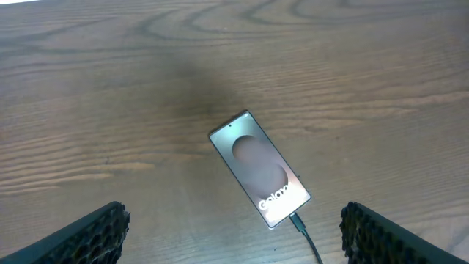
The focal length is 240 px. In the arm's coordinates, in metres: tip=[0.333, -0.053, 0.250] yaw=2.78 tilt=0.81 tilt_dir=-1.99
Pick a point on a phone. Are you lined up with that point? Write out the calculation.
Phone: at (274, 189)
Spot straight below the gripper: (223, 217)
Error right in the image ~ 0.072 m
Error up in the image ~ 0.040 m
Image right, in the arm's axes = (cos(yaw), sin(yaw)) = (cos(2.78), sin(2.78)) = (-0.935, 0.354)
Image up, in the arm's axes = (-sin(yaw), cos(yaw)) = (-0.354, -0.935)
Move = error right * image right + error up * image up = 0.072 * (-0.935, 0.354) + 0.040 * (-0.354, -0.935) = (-0.081, -0.012) m
Goal = tip + move = (0.333, -0.053) + (-0.081, -0.012) = (0.252, -0.065) m
Length of the move = sqrt((-0.081)**2 + (-0.012)**2) = 0.082 m
Lined up (within 0.02 m)? 0.082 >= 0.02, so no
